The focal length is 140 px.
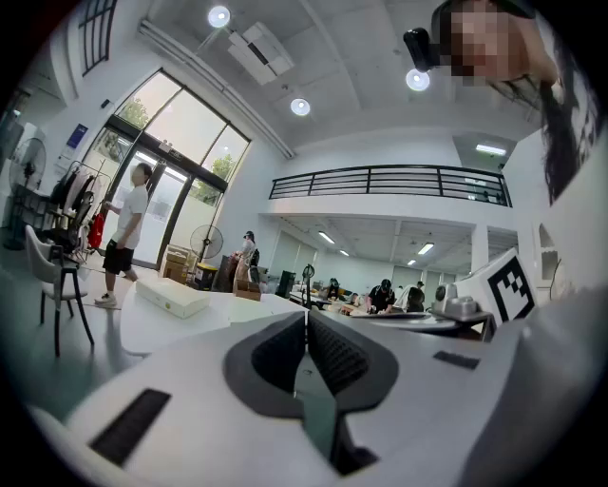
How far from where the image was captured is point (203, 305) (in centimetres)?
60.4

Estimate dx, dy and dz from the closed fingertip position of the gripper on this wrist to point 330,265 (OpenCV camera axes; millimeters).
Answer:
(1208, 1116, 6593)

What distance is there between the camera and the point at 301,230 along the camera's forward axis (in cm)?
600.8

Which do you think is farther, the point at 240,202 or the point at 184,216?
the point at 240,202

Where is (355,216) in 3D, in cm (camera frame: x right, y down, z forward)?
(105.6, -51.8, 283.4)

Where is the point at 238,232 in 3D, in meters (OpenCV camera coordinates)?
(-1.854, -0.250, 3.815)

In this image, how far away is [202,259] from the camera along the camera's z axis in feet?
9.984

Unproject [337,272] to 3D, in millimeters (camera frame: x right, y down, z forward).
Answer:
(1540, 1452, 6477)

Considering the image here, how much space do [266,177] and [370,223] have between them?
11.410ft

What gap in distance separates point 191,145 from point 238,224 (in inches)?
96.13

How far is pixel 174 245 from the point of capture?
2664mm

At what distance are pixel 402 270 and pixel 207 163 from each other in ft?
26.416

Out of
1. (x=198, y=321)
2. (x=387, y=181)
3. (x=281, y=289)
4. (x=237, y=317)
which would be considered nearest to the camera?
(x=198, y=321)

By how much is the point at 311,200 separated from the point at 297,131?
3.012 meters

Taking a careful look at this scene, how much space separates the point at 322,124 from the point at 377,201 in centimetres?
318.5

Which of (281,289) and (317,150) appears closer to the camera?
(317,150)

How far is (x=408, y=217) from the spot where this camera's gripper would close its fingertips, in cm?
284.4

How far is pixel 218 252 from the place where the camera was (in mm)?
3367

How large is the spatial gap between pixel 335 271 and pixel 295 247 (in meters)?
2.209

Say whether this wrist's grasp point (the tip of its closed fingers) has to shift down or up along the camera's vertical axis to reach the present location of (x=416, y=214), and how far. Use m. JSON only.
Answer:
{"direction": "up", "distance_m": 0.527}

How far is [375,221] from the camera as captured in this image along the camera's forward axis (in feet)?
10.640

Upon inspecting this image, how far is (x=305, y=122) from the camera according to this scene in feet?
12.489

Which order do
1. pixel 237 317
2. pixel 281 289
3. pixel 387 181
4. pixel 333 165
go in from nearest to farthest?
pixel 237 317 < pixel 387 181 < pixel 333 165 < pixel 281 289

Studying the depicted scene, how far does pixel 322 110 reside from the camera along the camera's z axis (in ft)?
10.614

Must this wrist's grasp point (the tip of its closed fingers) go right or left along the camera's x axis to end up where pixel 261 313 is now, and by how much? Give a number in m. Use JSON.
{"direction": "left", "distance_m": 0.274}

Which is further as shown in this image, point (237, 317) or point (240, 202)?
point (240, 202)

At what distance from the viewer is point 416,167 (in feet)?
7.492
